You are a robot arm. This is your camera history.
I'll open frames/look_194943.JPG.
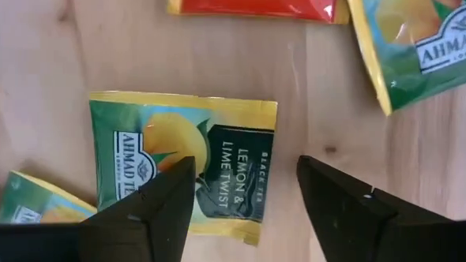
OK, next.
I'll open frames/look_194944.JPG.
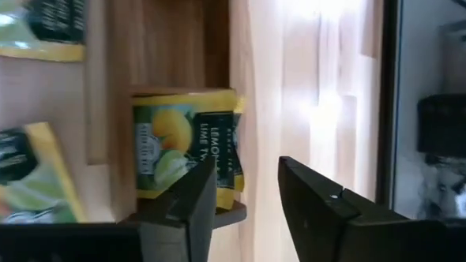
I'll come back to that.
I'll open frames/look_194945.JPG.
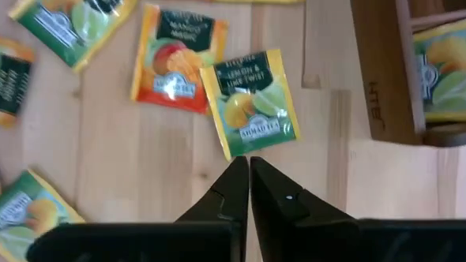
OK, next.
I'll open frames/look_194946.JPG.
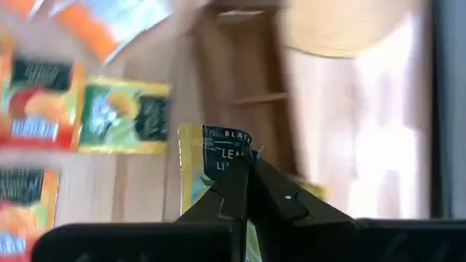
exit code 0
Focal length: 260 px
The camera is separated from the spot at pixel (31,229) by 202 mm.
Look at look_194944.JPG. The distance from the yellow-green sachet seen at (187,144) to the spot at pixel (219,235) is 116 mm.
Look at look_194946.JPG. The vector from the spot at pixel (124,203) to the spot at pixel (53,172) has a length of 64 mm.
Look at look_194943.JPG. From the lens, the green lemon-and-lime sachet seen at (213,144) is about 103 mm away.
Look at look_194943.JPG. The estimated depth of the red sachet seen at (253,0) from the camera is 89 mm.
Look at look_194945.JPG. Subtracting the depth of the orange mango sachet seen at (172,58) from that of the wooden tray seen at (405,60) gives -36 mm.
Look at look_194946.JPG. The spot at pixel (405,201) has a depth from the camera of 348 mm.
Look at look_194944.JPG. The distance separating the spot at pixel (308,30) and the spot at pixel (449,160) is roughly 2587 mm.
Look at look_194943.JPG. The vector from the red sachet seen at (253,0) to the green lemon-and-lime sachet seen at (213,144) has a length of 55 mm.
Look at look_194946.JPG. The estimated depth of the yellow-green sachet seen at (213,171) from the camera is 109 mm.
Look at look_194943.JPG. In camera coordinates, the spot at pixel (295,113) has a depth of 104 mm.
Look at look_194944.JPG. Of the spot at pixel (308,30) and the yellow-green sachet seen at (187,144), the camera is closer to the yellow-green sachet seen at (187,144).
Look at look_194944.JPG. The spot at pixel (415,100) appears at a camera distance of 2089 mm.
